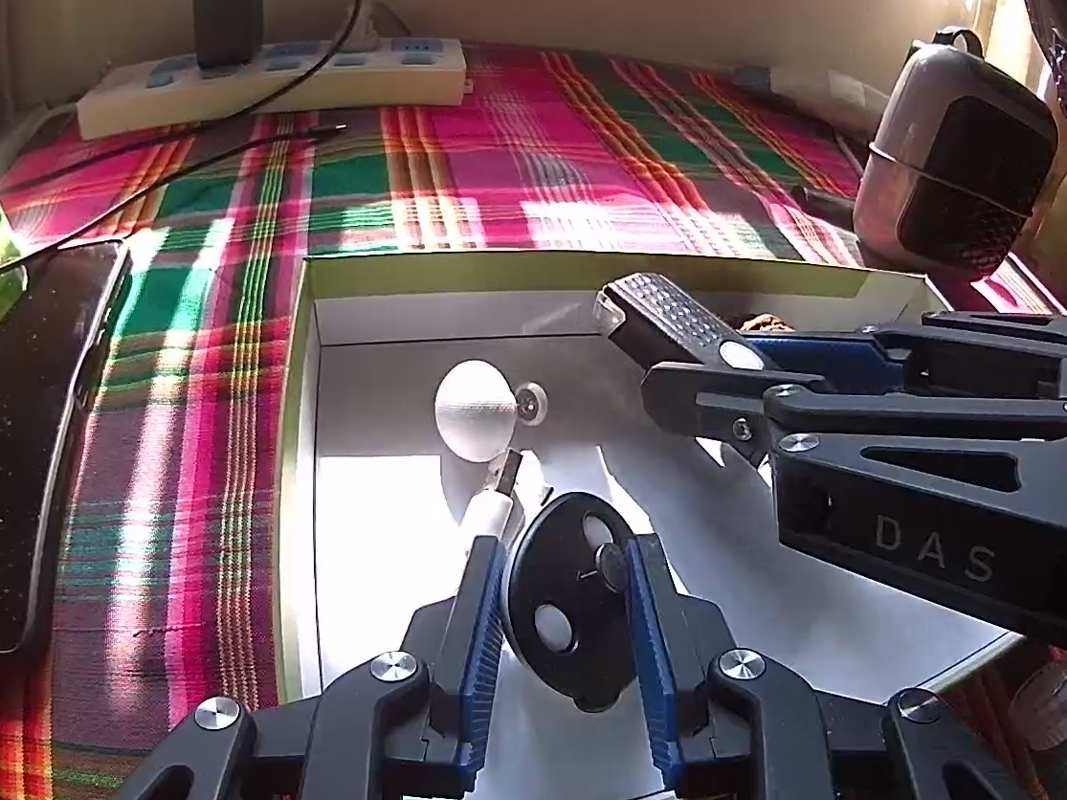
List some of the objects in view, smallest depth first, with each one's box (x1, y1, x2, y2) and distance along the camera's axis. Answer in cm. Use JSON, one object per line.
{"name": "white ball", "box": [434, 360, 517, 463], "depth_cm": 14.7}
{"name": "white power strip", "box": [77, 37, 467, 140], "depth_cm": 29.7}

